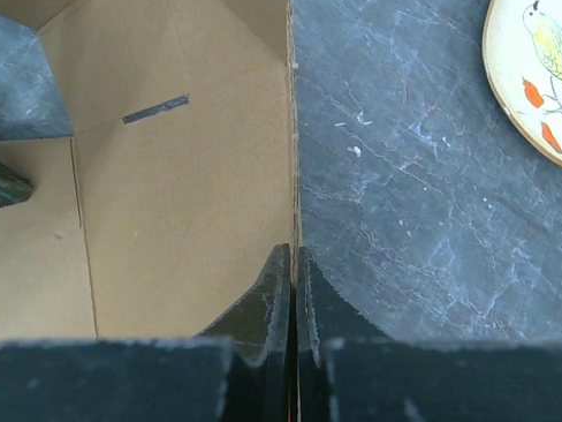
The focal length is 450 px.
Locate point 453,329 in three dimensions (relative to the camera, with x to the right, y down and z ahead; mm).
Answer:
(136, 93, 352)

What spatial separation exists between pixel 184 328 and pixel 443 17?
29.7cm

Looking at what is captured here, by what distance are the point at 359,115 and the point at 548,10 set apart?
19.0cm

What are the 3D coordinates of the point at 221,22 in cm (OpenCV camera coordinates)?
(-2.4, -7.5, 17.8)

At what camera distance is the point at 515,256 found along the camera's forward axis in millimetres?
363

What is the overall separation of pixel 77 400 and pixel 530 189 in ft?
1.316

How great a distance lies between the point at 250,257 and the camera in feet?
0.610

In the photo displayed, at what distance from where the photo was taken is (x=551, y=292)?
373 mm

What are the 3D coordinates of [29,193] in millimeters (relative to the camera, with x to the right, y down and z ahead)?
(-147, -11, 269)

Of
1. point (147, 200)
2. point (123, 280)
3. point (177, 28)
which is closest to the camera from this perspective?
point (177, 28)

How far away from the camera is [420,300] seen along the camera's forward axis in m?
0.344

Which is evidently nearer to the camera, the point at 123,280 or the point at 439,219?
the point at 123,280

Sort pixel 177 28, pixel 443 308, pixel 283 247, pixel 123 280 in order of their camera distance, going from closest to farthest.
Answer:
pixel 283 247 < pixel 177 28 < pixel 123 280 < pixel 443 308

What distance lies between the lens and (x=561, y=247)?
1.227 feet

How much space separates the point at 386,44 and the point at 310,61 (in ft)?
0.205

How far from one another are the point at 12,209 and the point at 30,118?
0.057 metres

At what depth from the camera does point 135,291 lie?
0.247m

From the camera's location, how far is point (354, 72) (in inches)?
12.84

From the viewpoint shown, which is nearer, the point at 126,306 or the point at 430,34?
the point at 126,306

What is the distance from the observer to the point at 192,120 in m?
0.199

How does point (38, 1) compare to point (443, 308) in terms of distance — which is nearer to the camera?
point (38, 1)

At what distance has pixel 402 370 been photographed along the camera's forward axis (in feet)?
0.107

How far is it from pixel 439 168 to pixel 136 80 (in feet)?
0.762
